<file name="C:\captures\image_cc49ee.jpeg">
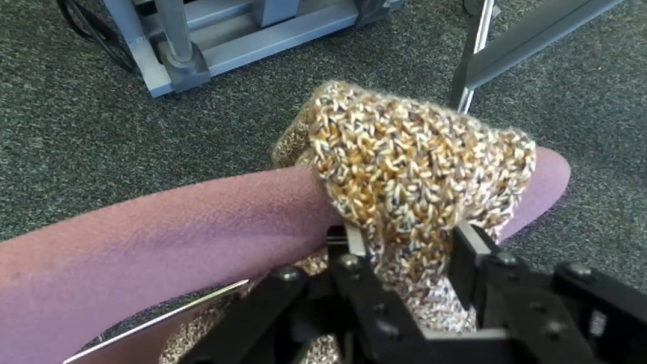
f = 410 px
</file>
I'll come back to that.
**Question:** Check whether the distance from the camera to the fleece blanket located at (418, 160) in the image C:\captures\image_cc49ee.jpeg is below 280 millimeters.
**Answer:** Yes

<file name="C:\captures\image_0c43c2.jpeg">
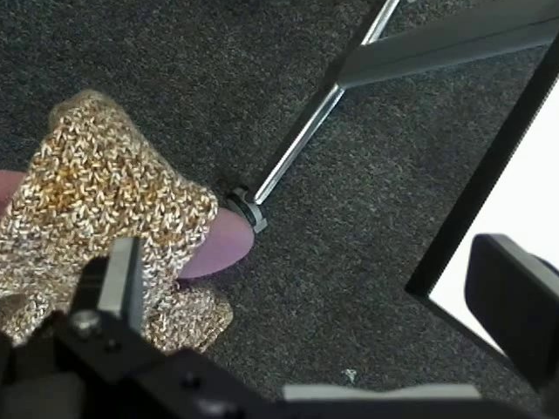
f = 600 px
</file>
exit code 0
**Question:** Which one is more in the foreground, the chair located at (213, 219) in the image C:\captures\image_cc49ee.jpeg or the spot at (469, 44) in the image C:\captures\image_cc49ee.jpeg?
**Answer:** chair located at (213, 219) in the image C:\captures\image_cc49ee.jpeg

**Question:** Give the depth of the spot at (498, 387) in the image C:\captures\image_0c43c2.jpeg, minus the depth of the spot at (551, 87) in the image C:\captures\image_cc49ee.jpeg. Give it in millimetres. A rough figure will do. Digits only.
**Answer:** 304

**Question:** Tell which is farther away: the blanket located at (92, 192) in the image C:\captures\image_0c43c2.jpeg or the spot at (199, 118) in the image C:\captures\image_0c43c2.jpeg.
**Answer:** spot at (199, 118) in the image C:\captures\image_0c43c2.jpeg

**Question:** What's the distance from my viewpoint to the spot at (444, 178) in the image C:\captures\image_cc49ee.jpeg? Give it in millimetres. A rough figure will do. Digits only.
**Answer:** 152

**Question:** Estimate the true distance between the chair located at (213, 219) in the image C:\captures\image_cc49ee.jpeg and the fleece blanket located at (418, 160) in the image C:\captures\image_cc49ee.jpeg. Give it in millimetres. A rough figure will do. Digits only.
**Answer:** 78

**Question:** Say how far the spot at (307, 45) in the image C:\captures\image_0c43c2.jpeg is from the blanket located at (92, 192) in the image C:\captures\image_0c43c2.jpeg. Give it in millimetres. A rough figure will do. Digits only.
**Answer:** 957

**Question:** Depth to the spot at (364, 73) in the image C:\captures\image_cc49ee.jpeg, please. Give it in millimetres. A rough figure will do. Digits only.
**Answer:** 995

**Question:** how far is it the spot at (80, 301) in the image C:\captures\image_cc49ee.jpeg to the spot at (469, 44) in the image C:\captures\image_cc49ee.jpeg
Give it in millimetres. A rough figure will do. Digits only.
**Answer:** 951

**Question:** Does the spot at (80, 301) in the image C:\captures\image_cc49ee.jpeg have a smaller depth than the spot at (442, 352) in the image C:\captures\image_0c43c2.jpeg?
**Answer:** Yes

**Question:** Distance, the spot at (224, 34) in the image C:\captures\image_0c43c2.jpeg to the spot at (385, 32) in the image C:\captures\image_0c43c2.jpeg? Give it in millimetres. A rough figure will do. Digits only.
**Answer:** 335

